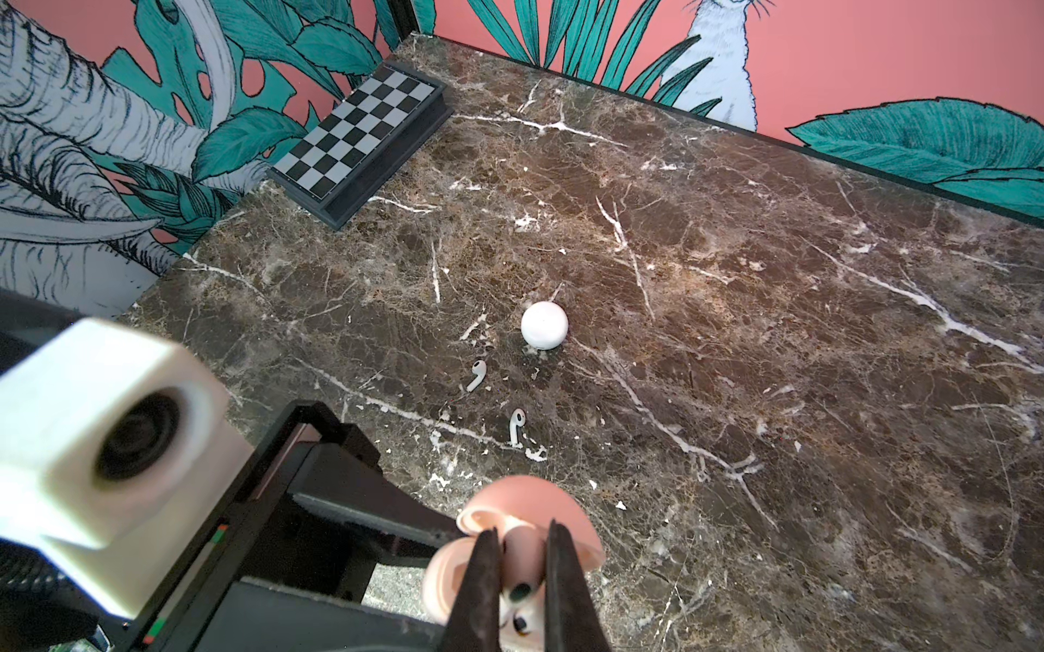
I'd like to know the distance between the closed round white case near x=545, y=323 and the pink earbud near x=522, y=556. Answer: That's roughly 0.297 m.
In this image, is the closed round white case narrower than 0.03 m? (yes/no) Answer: no
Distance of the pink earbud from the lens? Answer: Approximately 0.089 m.
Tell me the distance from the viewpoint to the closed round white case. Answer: That's 0.378 m.
